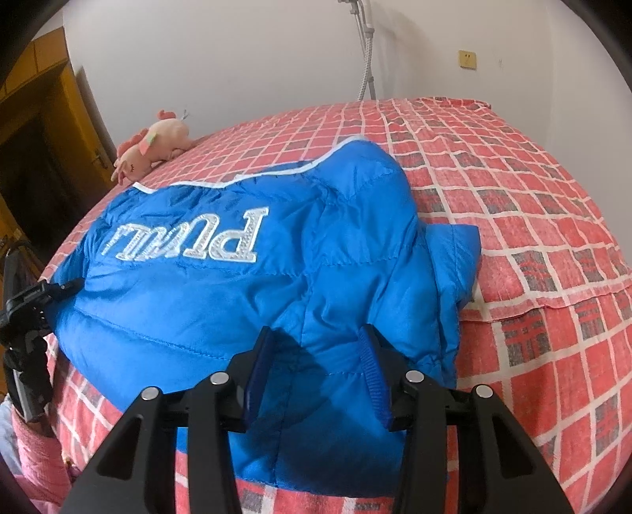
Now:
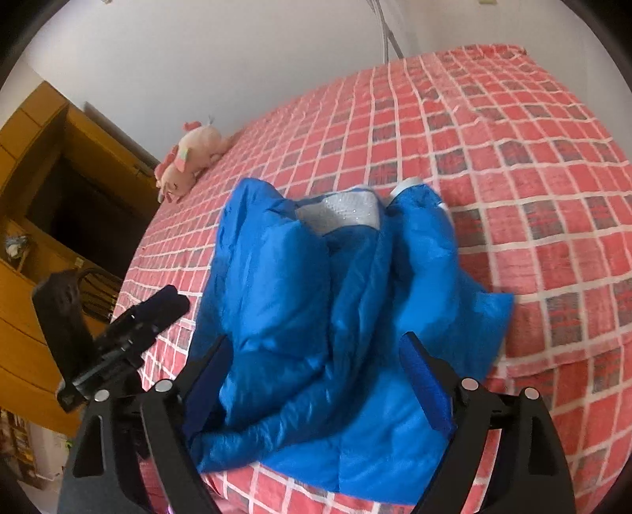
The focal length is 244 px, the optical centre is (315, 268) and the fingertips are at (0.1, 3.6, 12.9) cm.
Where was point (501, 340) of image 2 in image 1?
[474, 283]
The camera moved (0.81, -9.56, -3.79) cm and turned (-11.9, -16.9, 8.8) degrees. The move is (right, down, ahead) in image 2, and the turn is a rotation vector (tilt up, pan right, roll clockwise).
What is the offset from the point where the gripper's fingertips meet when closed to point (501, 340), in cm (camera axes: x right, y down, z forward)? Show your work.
Same point in image 1: (474, 283)
Lens distortion: too large to triangulate
Depth ≈ 13.4 cm
Right of the camera ≈ 13.6 cm
Down from the camera ≈ 5.3 cm
Offset = (right, down, depth) - fingertips = (13.6, 5.3, 13.4) - (0.1, 3.6, 12.9) = (13.5, 1.7, 0.5) cm
Between the fingers? no
